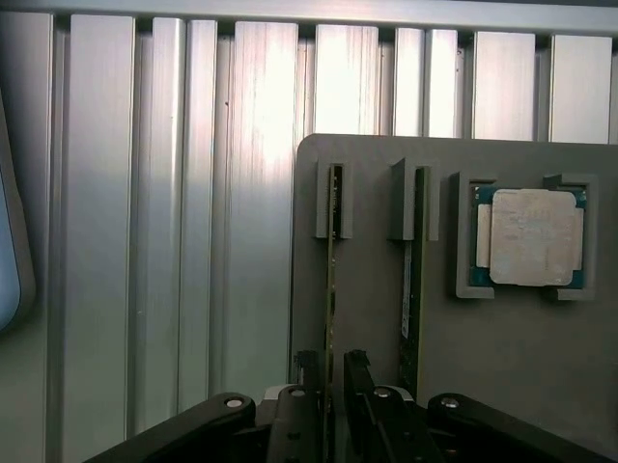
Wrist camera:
will need to grip the square silver processor chip, how wide is it
In centimetres, please. Just the number.
3.9
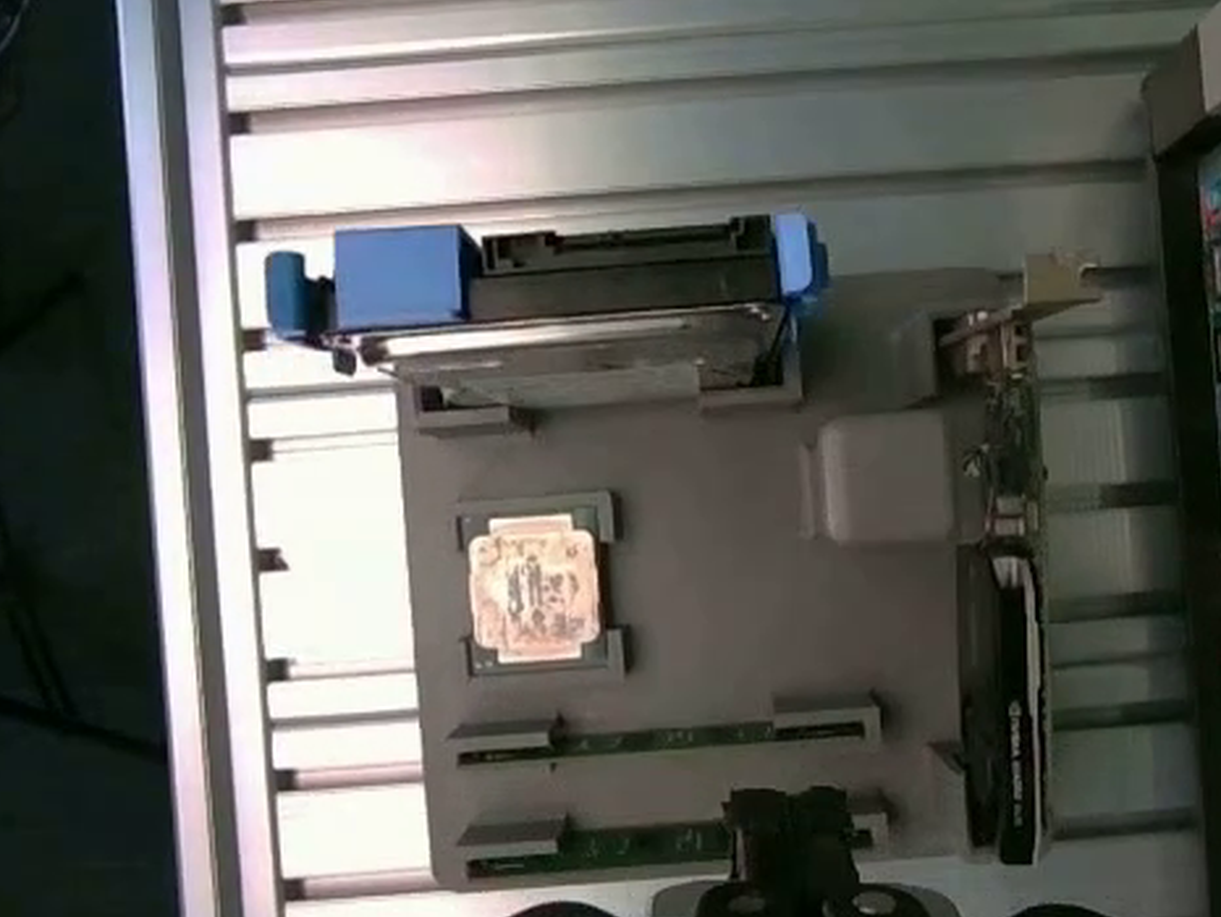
will need to grip the processor chip @ (533, 561), how wide is it
In centimetres, please. Just the number.
4.3
